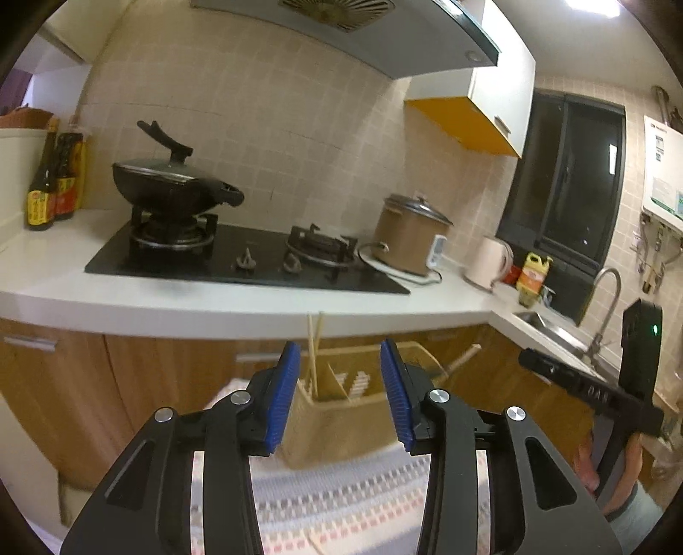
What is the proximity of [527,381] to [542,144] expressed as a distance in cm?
143.6

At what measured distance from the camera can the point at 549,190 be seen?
1.100 metres

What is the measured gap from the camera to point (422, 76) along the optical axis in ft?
2.691

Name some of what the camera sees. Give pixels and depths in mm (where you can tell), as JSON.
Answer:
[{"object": "striped mat", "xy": [341, 500], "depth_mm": 231}, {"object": "lidded wok", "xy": [170, 183], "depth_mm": 365}, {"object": "white kettle", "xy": [487, 265], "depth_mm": 1033}, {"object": "black gas hob", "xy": [239, 255]}, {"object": "white counter", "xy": [213, 308], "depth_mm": 333}, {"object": "tan plastic utensil basket", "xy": [341, 422], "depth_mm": 231}]

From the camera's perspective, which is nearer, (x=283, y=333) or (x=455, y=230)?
(x=283, y=333)

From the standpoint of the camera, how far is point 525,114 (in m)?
0.845

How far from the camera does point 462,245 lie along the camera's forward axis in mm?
1262

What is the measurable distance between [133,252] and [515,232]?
168.4cm

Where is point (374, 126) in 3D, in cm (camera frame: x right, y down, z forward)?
(13.6, -63.4, 91.9)

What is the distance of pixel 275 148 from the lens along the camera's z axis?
791 mm

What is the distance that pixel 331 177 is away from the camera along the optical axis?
0.944m

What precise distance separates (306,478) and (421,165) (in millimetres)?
1246

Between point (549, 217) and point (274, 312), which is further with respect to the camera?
point (549, 217)

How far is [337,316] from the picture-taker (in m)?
0.446

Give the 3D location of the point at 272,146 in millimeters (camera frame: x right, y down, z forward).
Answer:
(-232, -464, 785)

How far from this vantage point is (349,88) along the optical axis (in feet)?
2.612

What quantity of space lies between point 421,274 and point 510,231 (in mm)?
867

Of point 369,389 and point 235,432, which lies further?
point 369,389
